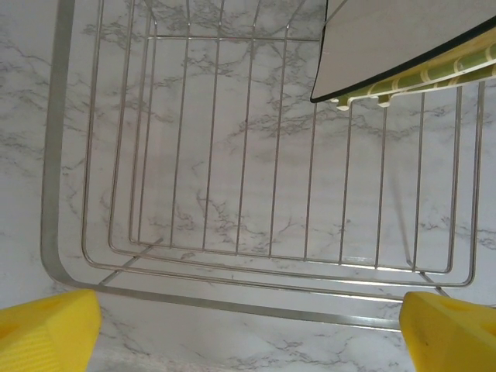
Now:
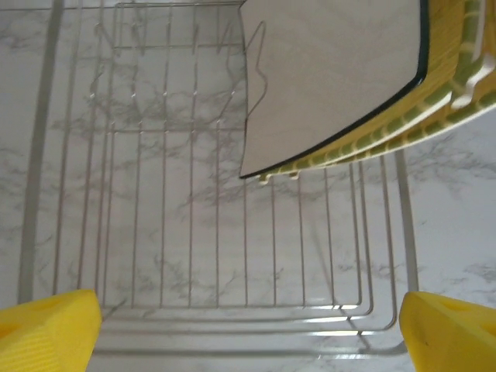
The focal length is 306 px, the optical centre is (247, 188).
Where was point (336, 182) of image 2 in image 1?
[430, 119]
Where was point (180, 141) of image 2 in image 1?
[236, 56]
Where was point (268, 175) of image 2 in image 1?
[350, 98]
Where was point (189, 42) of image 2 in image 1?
out of view
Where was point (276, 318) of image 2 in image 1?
[336, 277]
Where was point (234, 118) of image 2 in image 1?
[304, 29]
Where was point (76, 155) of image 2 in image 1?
[110, 67]
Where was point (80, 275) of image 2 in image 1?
[113, 207]
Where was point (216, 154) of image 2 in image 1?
[279, 74]
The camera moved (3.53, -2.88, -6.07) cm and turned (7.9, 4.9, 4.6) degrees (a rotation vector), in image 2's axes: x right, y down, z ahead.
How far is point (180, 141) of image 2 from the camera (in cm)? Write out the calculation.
Same point in image 1: (236, 56)
Lens distortion: small
Without the rotation = (236, 56) rotated by (-7.9, -4.9, -4.6) degrees = (202, 105)
Parallax in y = 105 - 141 = -36 px
Pixels from centre = 105 - 188 = -83 px
Depth = (focal length * move down - pixels from centre * move ahead) / parallax = (306 * (-2.88) - (-83) * (-6.07)) / (-36) = (-881.28 - 503.81) / (-36) = -1385.09 / (-36) = 38.5 cm
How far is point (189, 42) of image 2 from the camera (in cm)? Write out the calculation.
Same point in image 1: out of view, so can't triangulate
Depth by eye ~ 39.5 cm
